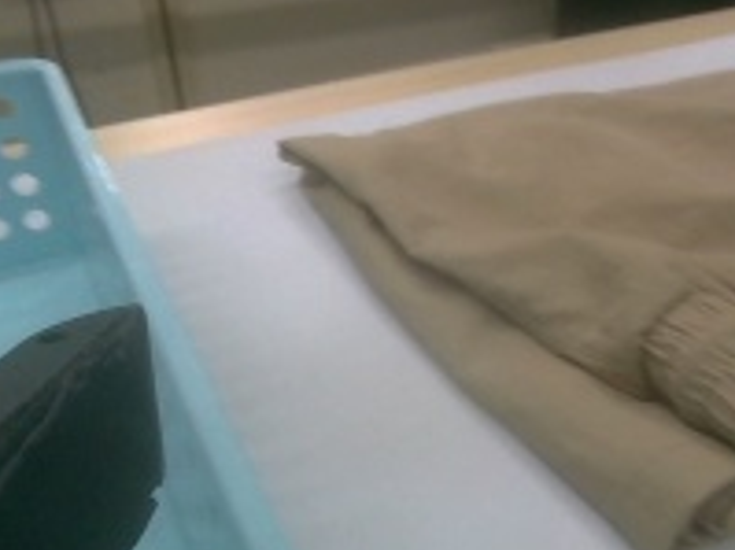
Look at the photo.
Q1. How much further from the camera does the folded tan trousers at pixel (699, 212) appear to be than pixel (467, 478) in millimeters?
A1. It's 75 millimeters deeper.

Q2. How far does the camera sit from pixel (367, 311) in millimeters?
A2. Close to 315 millimeters.

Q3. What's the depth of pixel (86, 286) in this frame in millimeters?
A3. Somewhere near 329 millimeters.

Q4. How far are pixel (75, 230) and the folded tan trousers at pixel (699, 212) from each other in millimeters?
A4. roughly 251 millimeters

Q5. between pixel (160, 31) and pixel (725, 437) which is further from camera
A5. Farther: pixel (160, 31)

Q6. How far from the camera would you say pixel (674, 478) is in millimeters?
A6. About 210 millimeters.

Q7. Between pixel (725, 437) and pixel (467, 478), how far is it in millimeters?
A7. About 76 millimeters, straight-line.

